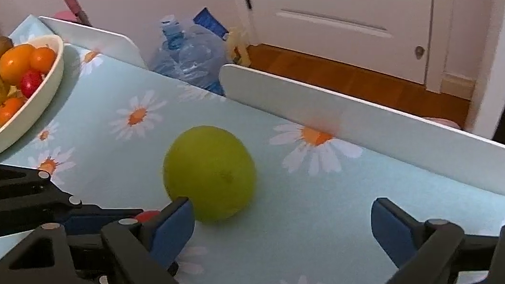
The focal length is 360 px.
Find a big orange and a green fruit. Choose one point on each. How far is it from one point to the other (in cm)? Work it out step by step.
Big orange: at (14, 63), depth ≈ 33.4 cm
Green fruit: at (207, 164), depth ≈ 17.6 cm
Difference across the image ≈ 29.5 cm
Depth difference = 33.4 - 17.6 = 15.8 cm
Straight-line distance = sqrt(difference across the image^2 + depth difference^2) = sqrt(29.5^2 + 15.8^2) = 33.5 cm
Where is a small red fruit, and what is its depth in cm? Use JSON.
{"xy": [30, 83], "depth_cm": 32.0}
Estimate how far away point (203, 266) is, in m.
0.186
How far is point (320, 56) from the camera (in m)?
1.468
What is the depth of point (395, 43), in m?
1.202
